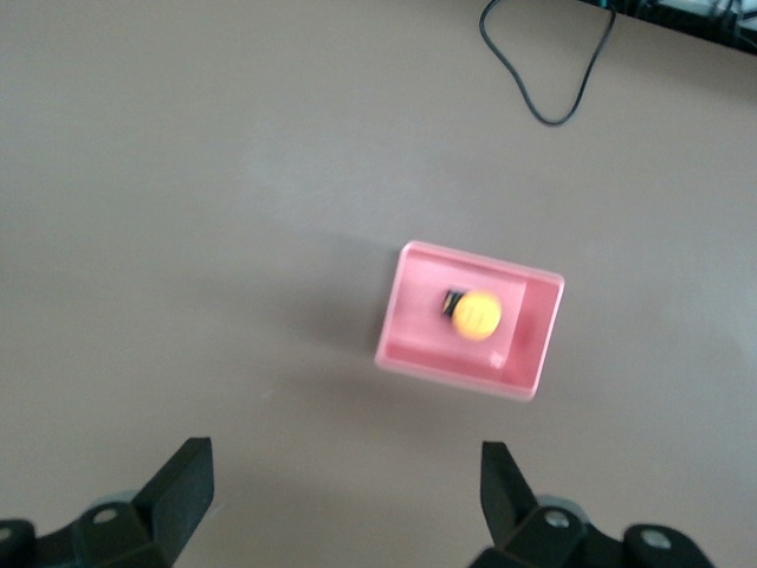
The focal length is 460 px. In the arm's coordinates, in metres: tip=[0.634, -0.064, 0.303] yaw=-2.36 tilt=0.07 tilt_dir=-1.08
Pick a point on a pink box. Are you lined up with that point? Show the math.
Pink box: pixel (444, 370)
Going straight down, the gripper lands at: (362, 328)
Error right in the image ≈ 0.076 m
Error up in the image ≈ -0.034 m
Image right, in the arm's axes = (cos(yaw), sin(yaw)) = (cos(-2.36), sin(-2.36)) = (-0.710, -0.704)
Image up, in the arm's axes = (-sin(yaw), cos(yaw)) = (0.704, -0.710)
Move = error right * image right + error up * image up = 0.076 * (-0.710, -0.704) + (-0.034) * (0.704, -0.710) = (-0.078, -0.029) m
Goal = tip + move = (0.634, -0.064) + (-0.078, -0.029) = (0.556, -0.093) m
Distance to move = sqrt((-0.078)^2 + (-0.029)^2) = 0.083 m
Lined up (within 0.02 m)? 0.083 >= 0.02, so no
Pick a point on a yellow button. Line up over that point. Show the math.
Yellow button: pixel (476, 315)
Going straight down, the gripper lands at: (362, 328)
Error right in the image ≈ 0.096 m
Error up in the image ≈ 0.023 m
Image right, in the arm's axes = (cos(yaw), sin(yaw)) = (cos(-2.36), sin(-2.36)) = (-0.710, -0.704)
Image up, in the arm's axes = (-sin(yaw), cos(yaw)) = (0.704, -0.710)
Move = error right * image right + error up * image up = 0.096 * (-0.710, -0.704) + 0.023 * (0.704, -0.710) = (-0.052, -0.084) m
Goal = tip + move = (0.634, -0.064) + (-0.052, -0.084) = (0.582, -0.148) m
Distance to move = sqrt((-0.052)^2 + (-0.084)^2) = 0.099 m
Lined up before the move (within 0.02 m)? 0.099 >= 0.02, so no
